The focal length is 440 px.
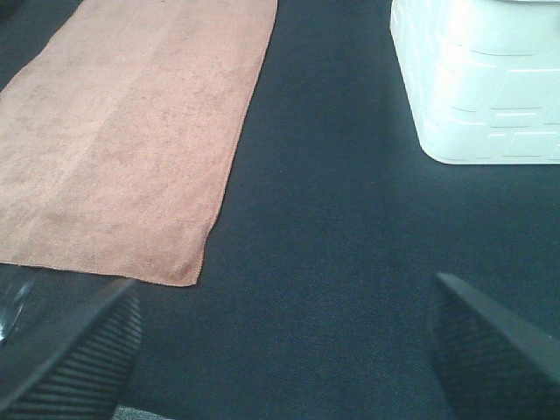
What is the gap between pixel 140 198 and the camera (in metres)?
0.433

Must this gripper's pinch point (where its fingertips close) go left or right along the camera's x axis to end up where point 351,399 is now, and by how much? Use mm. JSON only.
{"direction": "right", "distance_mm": 50}

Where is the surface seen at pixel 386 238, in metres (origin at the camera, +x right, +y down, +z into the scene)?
(0.095, 0.039, 0.394)

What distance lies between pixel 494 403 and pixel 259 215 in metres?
0.333

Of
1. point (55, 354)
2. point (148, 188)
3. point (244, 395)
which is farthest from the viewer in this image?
point (148, 188)

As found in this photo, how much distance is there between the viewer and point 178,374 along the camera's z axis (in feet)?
1.079

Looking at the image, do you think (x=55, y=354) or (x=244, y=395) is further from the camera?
(x=244, y=395)

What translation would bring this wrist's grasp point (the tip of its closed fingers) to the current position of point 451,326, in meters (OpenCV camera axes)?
(0.041, 0.000, -0.015)

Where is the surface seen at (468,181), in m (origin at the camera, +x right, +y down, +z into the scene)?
(0.183, -0.013, 0.428)

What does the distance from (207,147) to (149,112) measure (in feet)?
0.305

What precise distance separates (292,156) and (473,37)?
203 millimetres

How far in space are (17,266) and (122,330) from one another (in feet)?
1.121

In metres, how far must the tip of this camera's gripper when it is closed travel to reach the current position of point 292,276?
0.258

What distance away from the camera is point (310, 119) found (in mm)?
492

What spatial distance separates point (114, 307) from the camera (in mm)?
101

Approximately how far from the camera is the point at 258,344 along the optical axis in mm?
341

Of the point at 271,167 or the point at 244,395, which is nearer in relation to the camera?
the point at 244,395

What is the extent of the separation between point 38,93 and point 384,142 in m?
0.412

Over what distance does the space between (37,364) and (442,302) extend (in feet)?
0.291

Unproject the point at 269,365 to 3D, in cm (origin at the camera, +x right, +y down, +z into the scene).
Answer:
(-0.8, 12.8, 33.1)

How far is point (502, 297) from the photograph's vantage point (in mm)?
353

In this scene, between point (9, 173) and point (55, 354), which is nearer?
point (55, 354)

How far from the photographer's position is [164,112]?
510 millimetres

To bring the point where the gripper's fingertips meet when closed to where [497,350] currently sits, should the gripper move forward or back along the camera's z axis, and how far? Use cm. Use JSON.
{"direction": "back", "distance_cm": 3.4}

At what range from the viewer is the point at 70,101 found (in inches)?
20.52

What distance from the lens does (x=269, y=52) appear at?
22.54 inches

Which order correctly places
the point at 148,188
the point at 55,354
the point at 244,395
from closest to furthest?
the point at 55,354 → the point at 244,395 → the point at 148,188
